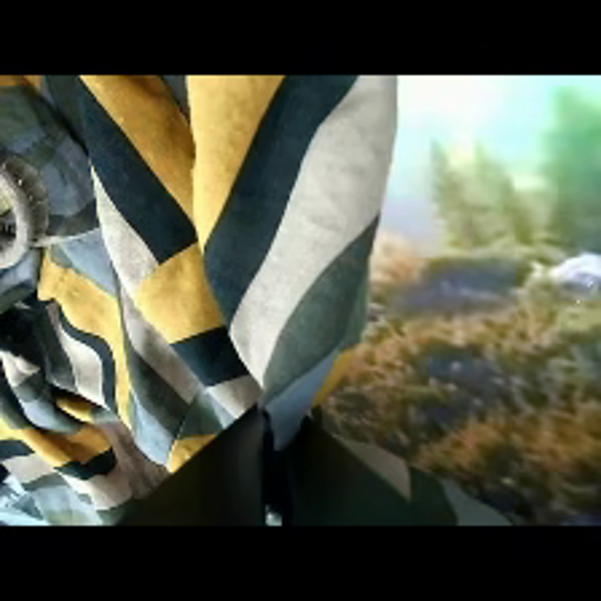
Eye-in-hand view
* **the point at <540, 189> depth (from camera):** 0.160m
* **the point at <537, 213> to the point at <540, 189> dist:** 0.007m
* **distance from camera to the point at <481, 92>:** 0.156m
